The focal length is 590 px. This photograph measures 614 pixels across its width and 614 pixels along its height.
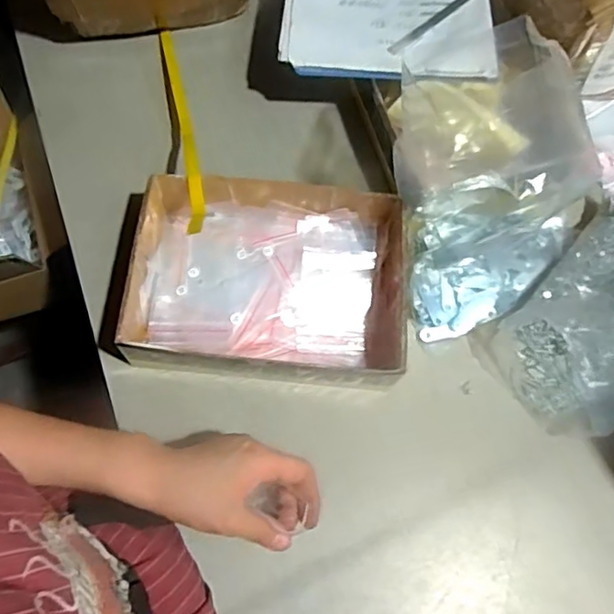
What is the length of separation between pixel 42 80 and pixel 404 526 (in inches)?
24.13

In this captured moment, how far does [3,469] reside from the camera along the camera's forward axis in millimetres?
322

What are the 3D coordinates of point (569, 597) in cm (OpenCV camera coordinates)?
(21.3, 23.6, 51.9)

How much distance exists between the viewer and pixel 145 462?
44.0 centimetres

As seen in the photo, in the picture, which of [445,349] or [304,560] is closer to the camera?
[304,560]

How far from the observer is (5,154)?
0.832 m

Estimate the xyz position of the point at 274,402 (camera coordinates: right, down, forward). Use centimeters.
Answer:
(-3.2, 9.0, 56.7)

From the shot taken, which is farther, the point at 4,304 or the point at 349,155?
the point at 4,304

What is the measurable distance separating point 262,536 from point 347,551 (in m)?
0.113

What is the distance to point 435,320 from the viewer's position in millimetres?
594

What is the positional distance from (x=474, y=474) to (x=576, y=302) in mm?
185

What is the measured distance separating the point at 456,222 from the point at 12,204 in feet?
2.055

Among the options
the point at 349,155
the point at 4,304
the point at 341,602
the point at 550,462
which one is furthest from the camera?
the point at 4,304

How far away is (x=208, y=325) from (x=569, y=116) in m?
0.374

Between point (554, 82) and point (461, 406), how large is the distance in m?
0.301

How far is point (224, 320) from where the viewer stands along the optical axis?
0.560 metres

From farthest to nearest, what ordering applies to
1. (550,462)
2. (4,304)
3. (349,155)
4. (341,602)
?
(4,304) → (349,155) → (550,462) → (341,602)

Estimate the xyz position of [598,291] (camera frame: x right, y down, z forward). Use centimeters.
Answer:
(26.2, -1.5, 56.0)

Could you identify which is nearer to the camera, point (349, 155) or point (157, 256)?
point (157, 256)

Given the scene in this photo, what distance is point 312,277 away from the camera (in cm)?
58.0

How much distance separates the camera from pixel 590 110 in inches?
26.11

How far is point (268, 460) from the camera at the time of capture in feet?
1.518

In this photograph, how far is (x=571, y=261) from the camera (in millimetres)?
590
